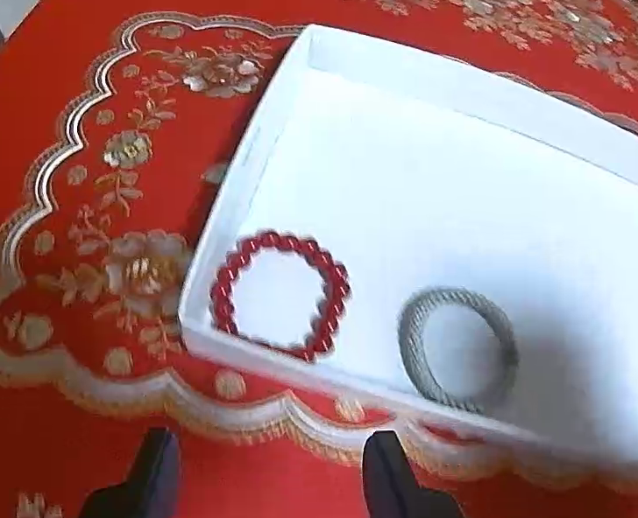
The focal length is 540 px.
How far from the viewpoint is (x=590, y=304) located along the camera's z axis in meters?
0.270

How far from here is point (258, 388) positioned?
0.224 meters

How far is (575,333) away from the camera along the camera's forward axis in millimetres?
258

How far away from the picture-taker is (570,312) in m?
0.264

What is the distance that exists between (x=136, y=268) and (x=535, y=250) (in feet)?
0.685

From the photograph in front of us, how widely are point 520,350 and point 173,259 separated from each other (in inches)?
6.82

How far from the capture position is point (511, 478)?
0.218m

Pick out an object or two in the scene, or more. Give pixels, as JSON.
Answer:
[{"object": "red bead bracelet", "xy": [280, 307]}, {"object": "grey woven bracelet", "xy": [457, 351]}]

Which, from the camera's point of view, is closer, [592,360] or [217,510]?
[217,510]

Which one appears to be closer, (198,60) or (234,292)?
(234,292)

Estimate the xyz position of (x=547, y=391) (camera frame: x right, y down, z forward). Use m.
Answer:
(0.111, 0.061, 0.239)

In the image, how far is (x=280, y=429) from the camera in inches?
8.50

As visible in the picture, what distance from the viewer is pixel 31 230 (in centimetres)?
24.8

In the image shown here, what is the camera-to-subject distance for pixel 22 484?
0.185 metres

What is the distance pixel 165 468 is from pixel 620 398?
23.8 centimetres

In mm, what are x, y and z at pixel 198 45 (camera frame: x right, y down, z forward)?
(-78, -145, 338)

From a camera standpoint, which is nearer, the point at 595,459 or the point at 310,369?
the point at 310,369

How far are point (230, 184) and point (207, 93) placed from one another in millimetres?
107
